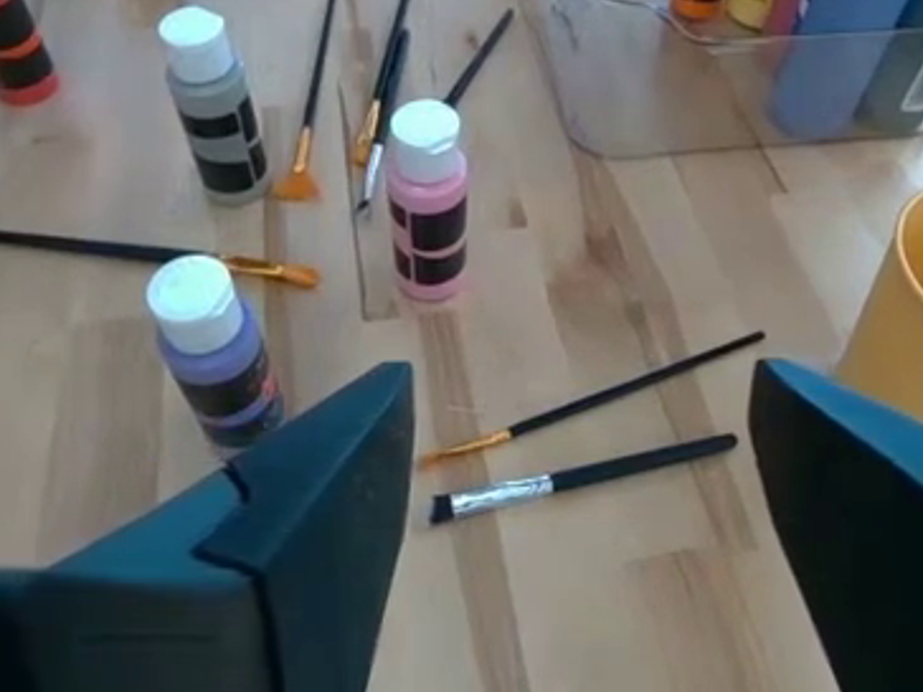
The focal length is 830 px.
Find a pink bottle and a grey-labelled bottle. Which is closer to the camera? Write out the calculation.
Pink bottle: at (429, 181), depth ≈ 32.8 cm
Grey-labelled bottle: at (209, 89), depth ≈ 36.1 cm
Comparison: 32.8 < 36.1
Answer: pink bottle
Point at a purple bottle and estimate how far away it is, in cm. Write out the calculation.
Pixel: (209, 335)
Edge pixels: (169, 366), (260, 336)
Apparent size = √((260 - 169)² + (366 - 336)²) = 96 px
Actual size ≈ 3.1 cm
Depth = focal length × actual size / apparent size = 830 × 3.1 / 96 = 26.8 cm
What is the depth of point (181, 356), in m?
0.272
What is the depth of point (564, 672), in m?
0.294
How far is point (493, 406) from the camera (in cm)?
35.7
